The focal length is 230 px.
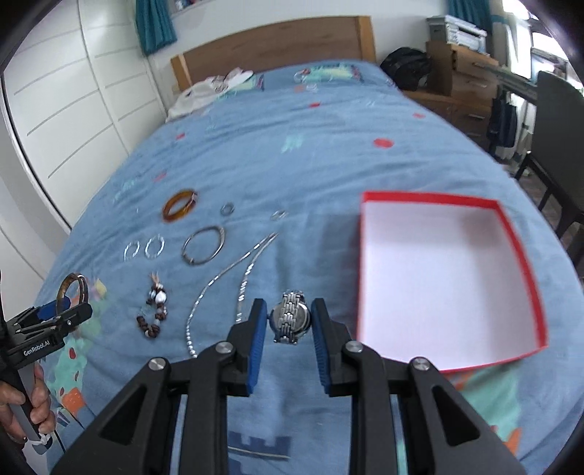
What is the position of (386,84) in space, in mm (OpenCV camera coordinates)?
(544, -902, 917)

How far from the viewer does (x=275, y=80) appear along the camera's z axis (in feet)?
3.429

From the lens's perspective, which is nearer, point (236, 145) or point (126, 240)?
point (126, 240)

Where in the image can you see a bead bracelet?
[153,311]

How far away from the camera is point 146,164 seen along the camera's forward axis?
637mm

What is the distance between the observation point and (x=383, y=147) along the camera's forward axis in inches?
15.79

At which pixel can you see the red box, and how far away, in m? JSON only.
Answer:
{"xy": [434, 199], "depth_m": 0.237}

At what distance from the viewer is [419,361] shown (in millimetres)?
61

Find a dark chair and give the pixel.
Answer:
(558, 145)

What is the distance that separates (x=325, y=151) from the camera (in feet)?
1.376

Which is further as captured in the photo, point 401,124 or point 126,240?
point 401,124

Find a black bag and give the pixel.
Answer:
[405, 69]

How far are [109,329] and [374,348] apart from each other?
35.9 centimetres

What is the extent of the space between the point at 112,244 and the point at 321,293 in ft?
1.406

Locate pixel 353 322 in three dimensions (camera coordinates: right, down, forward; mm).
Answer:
(61, 72, 198)

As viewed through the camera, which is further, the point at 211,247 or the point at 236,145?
the point at 236,145

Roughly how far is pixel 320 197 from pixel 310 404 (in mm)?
265

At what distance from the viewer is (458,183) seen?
28.4 centimetres

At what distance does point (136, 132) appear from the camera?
125.3 cm

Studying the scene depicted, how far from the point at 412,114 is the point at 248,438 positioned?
2.708 ft

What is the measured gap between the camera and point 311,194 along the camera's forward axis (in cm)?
32.9

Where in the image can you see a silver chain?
(244, 284)

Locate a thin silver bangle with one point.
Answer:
[203,246]
